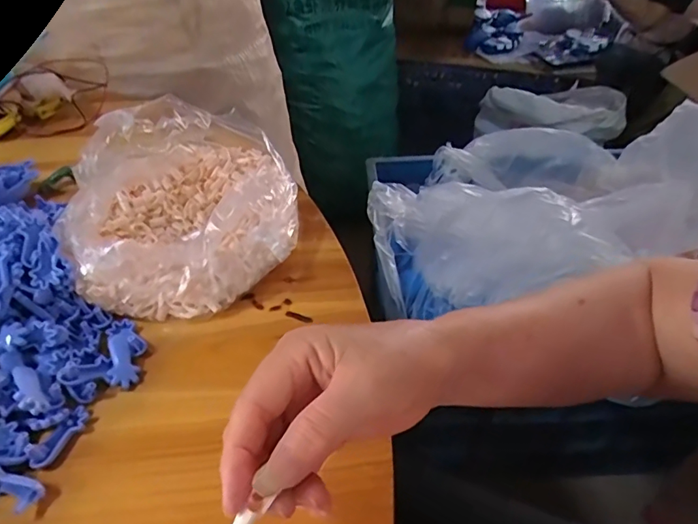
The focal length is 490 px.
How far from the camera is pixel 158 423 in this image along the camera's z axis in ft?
1.022

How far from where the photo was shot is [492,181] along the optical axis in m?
1.153

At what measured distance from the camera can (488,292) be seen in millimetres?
830

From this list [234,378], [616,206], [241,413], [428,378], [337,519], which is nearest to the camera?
[241,413]

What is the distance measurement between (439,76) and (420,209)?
1.217 metres

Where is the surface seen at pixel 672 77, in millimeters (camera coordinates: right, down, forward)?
(910, -518, 1373)

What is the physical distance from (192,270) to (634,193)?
34.11 inches

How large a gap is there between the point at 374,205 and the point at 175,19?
0.507 meters

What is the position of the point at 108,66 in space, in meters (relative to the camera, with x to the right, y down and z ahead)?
(-0.352, -0.285, 0.715)

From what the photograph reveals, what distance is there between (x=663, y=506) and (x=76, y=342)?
34.30 inches

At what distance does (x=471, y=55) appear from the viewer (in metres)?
1.807

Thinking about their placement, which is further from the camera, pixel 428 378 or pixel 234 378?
pixel 234 378

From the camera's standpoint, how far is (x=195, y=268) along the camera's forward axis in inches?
14.44

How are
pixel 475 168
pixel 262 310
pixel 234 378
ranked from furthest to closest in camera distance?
pixel 475 168
pixel 262 310
pixel 234 378

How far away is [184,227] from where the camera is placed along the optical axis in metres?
0.438

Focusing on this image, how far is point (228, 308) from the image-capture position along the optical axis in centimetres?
37.8

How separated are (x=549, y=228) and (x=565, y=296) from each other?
45.4 centimetres

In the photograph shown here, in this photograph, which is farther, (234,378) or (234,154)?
(234,154)

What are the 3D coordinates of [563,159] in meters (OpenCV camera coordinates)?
(0.520, -0.248, 1.186)

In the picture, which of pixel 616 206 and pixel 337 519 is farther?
pixel 616 206

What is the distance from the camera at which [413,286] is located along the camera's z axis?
89.5cm

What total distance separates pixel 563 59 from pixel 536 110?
0.316m

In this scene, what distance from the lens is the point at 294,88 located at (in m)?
1.511
